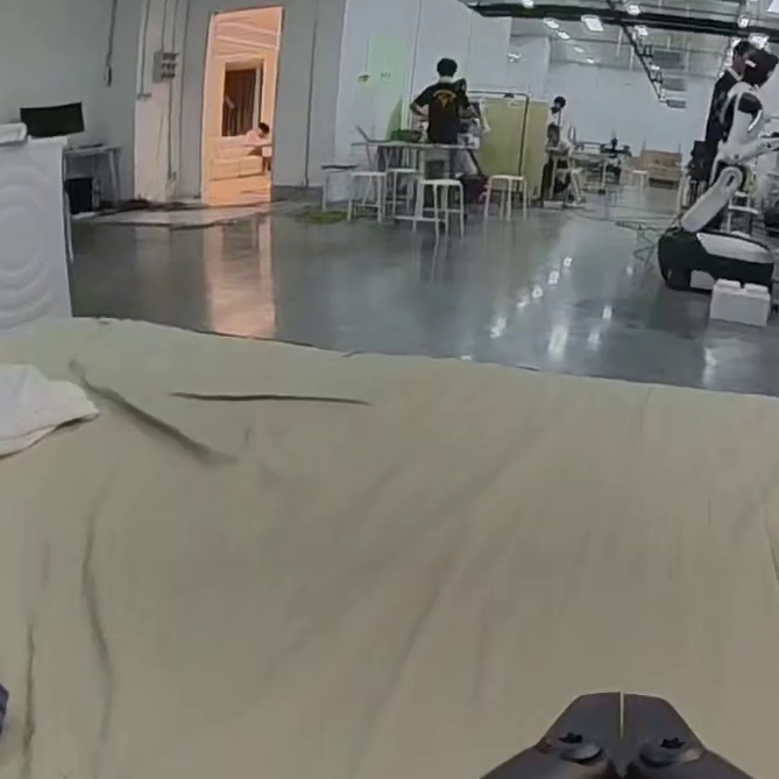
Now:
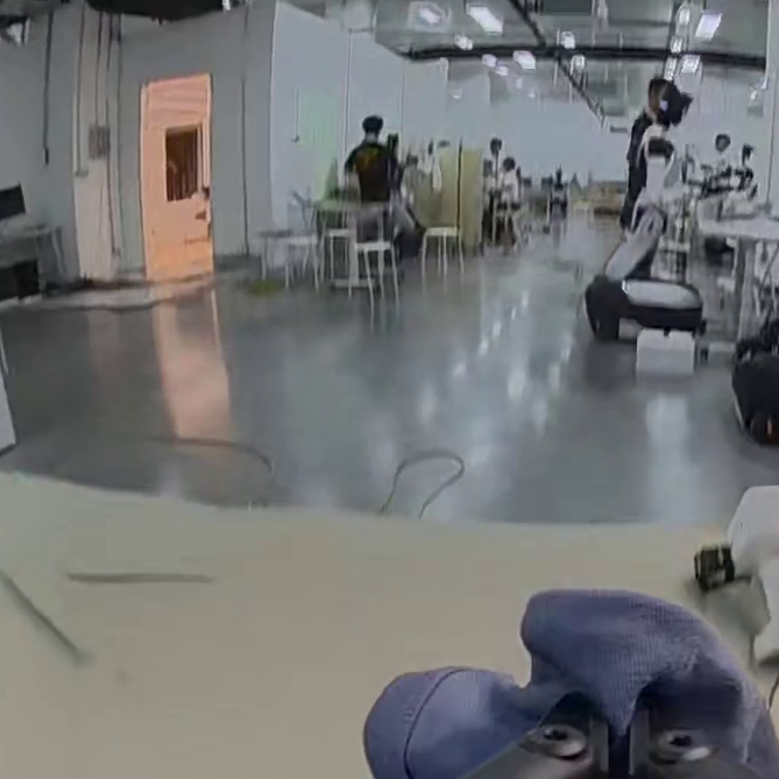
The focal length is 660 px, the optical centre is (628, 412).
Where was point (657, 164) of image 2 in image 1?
[742, 120]
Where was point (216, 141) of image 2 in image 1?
[282, 74]
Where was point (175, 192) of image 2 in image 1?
[230, 127]
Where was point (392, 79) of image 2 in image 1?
[460, 30]
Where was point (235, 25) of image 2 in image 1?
out of view
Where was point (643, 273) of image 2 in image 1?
[717, 227]
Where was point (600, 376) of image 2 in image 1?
[670, 322]
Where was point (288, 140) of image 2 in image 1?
[355, 78]
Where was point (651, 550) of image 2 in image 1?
out of view
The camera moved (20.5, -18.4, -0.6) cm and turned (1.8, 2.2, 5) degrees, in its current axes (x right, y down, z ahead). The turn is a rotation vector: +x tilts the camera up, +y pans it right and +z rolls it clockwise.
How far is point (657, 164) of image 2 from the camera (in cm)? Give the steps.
In image 1: (742, 120)
Lens distortion: too large to triangulate
Estimated depth ~ 365.6 cm
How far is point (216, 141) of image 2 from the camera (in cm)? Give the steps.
In image 1: (282, 74)
Lens distortion: too large to triangulate
Estimated depth ~ 581.2 cm
